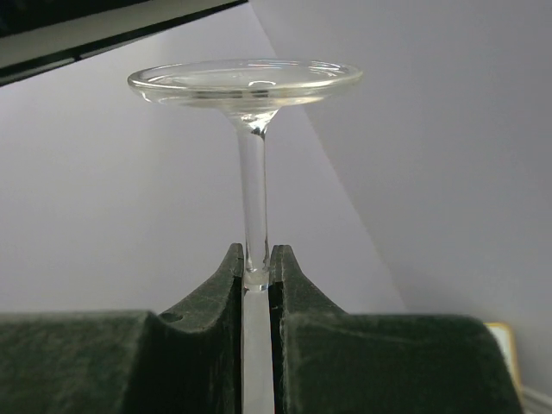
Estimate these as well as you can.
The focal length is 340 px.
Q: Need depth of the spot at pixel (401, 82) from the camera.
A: Roughly 20.6 in
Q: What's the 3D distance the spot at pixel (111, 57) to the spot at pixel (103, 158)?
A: Roughly 7.8 in
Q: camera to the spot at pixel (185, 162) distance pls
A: Roughly 26.8 in
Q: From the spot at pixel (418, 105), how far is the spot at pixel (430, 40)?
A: Roughly 3.8 in
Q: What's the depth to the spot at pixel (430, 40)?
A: Roughly 17.8 in
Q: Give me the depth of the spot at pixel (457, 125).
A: Roughly 19.0 in
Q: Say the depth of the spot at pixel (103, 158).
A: Roughly 24.8 in
